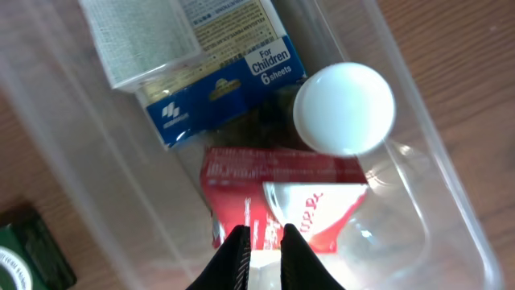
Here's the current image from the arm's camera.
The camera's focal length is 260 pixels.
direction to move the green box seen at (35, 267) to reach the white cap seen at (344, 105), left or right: right
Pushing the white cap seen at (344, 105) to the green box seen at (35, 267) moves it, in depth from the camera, farther
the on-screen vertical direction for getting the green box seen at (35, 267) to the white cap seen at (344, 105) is up
